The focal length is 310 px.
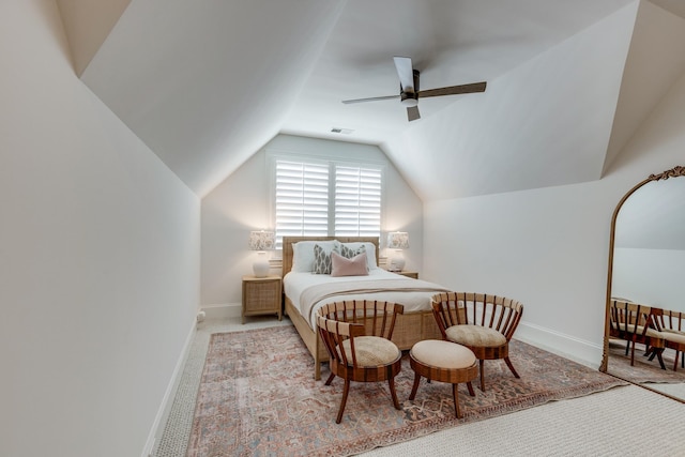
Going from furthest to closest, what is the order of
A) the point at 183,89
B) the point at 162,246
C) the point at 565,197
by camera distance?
1. the point at 565,197
2. the point at 162,246
3. the point at 183,89

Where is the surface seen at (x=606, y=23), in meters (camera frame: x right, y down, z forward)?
(1.88, -1.47, 2.19)

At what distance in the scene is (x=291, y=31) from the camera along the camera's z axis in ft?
5.59

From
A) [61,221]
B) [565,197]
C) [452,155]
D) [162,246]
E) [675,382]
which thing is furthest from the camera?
[452,155]

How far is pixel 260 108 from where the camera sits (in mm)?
2600

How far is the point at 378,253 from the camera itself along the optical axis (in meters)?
5.29

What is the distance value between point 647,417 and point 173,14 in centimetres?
356

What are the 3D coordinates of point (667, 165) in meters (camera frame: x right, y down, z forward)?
(2.74, -0.53, 2.59)

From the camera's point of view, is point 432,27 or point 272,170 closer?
point 432,27

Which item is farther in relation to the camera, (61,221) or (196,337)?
(196,337)

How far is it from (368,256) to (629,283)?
9.62 ft

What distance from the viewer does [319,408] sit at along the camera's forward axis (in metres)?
2.24

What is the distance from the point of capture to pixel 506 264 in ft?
13.3

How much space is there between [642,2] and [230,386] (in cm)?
404

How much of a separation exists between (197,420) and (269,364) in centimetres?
90

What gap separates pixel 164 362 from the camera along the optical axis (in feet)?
6.96

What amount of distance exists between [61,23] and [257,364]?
2.82 m

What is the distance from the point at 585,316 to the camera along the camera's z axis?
3164 millimetres

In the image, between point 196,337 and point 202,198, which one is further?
point 202,198

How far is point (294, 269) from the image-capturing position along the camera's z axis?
14.8 feet

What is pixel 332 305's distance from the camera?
105 inches

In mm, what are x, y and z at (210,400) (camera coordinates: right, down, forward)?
(-1001, 1305, 2326)

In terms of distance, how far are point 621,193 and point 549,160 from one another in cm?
69
